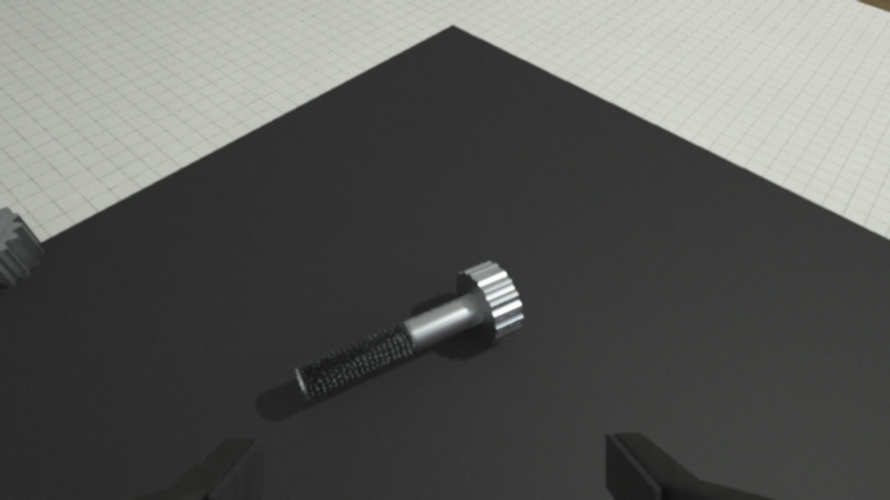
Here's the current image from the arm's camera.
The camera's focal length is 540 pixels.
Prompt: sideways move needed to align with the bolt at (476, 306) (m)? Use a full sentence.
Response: I need to move sideways to line up with the bolt at (476, 306), and the move is 0.020m to the right.

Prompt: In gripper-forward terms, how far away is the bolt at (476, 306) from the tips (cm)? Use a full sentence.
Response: The bolt at (476, 306) lies ahead of the gripper tips, along the gripper axis, by 12.4cm.

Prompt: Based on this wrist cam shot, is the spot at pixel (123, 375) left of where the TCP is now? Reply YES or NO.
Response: YES.

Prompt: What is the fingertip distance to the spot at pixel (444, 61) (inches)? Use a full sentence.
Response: The separation between the fingertips and the spot at pixel (444, 61) measures 14.5in.

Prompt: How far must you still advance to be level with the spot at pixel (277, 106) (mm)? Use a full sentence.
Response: In the gripper's forward direction, the gap from the tips to the spot at pixel (277, 106) measures 261mm.

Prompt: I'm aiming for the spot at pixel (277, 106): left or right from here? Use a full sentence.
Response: The spot at pixel (277, 106) is positioned to the gripper's left.

